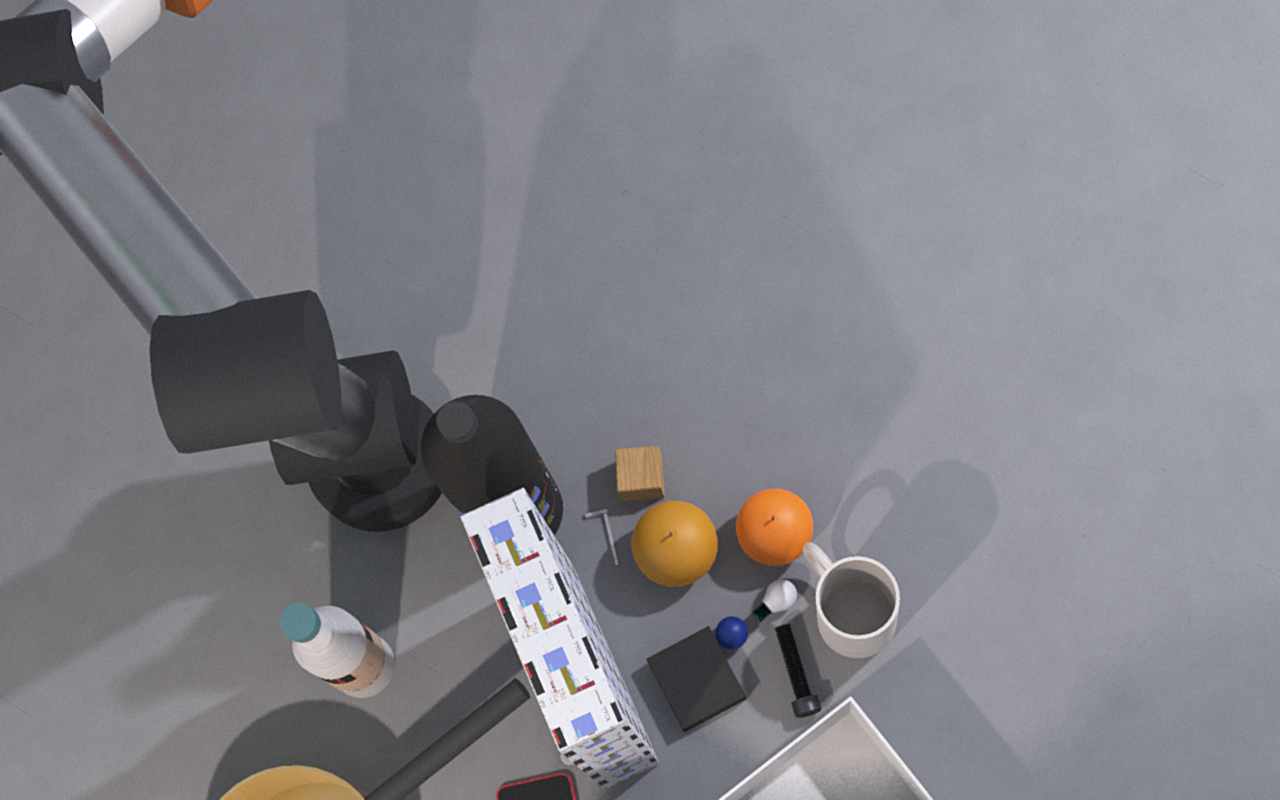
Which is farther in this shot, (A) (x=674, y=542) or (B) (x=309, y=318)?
(A) (x=674, y=542)

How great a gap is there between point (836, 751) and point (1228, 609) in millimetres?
372

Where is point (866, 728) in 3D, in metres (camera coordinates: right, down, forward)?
(0.199, 0.289, 1.764)

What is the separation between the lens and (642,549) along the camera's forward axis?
5.896 ft

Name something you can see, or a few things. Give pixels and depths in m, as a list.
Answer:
- mug (854, 603): 1.823 m
- cube (639, 473): 1.839 m

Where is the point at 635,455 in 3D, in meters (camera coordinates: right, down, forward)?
(-0.004, 0.051, 1.845)

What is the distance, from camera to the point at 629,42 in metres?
2.008

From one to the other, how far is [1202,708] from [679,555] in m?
0.480

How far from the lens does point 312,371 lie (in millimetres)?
1406

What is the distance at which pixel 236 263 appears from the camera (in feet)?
6.504

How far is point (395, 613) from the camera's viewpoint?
1866mm

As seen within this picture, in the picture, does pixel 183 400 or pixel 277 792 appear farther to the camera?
pixel 277 792

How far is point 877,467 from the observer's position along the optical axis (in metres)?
1.860

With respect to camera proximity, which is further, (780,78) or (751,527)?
(780,78)

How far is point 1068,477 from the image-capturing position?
184.0 centimetres

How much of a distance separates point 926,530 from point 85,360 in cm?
83.2

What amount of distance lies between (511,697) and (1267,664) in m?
0.668

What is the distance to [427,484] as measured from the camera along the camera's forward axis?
1862mm
